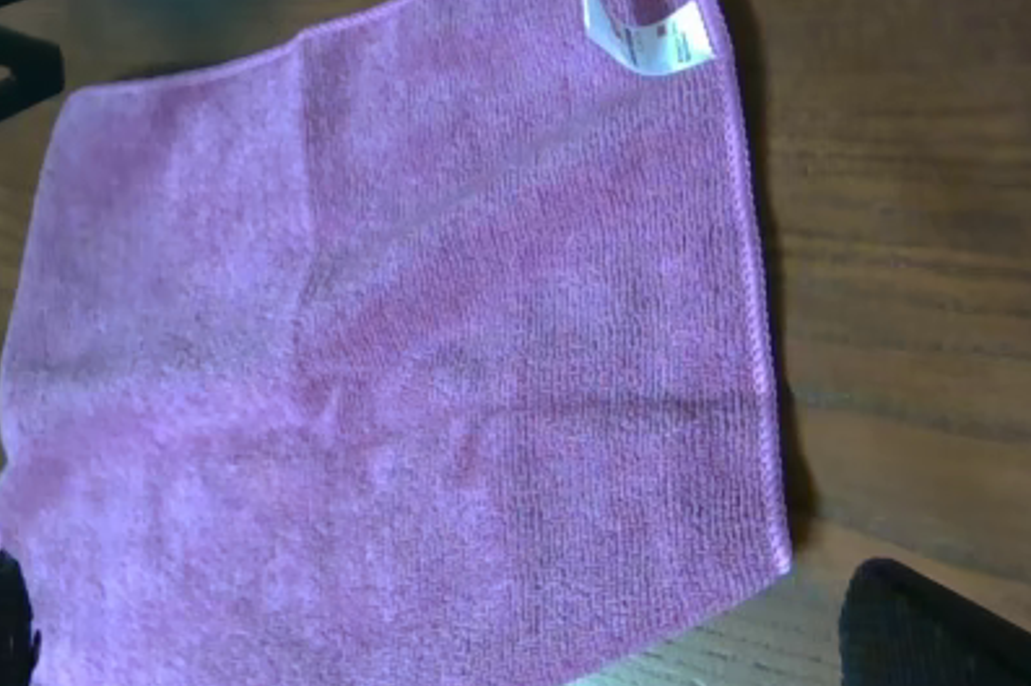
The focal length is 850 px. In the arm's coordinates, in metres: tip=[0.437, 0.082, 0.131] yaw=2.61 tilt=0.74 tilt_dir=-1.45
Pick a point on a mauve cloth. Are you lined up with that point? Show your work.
Mauve cloth: at (390, 479)
Spot straight below the gripper: (680, 521)
Error right in the picture ≈ -0.087 m
Error up in the picture ≈ 0.007 m
Picture right, in the arm's axes = (cos(yaw), sin(yaw)) = (cos(2.61), sin(2.61)) = (-0.862, 0.507)
Picture up, in the arm's axes = (-sin(yaw), cos(yaw)) = (-0.507, -0.862)
Move = error right * picture right + error up * picture up = -0.087 * (-0.862, 0.507) + 0.007 * (-0.507, -0.862) = (0.071, -0.050) m
New position = tip + move = (0.437, 0.082) + (0.071, -0.050) = (0.508, 0.032) m
Length of the move = sqrt(0.071^2 + (-0.050)^2) = 0.087 m
Lined up (within 0.02 m)? 0.087 >= 0.02, so no
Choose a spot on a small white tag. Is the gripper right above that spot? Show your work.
Small white tag: at (660, 48)
Spot straight below the gripper: (680, 521)
Error right in the picture ≈ -0.001 m
Error up in the picture ≈ 0.122 m
Picture right, in the arm's axes = (cos(yaw), sin(yaw)) = (cos(2.61), sin(2.61)) = (-0.862, 0.507)
Picture up, in the arm's axes = (-sin(yaw), cos(yaw)) = (-0.507, -0.862)
Move = error right * picture right + error up * picture up = -0.001 * (-0.862, 0.507) + 0.122 * (-0.507, -0.862) = (-0.061, -0.106) m
New position = tip + move = (0.437, 0.082) + (-0.061, -0.106) = (0.376, -0.024) m
Length of the move = sqrt((-0.061)^2 + (-0.106)^2) = 0.122 m
Lined up (within 0.02 m)? 0.122 >= 0.02, so no
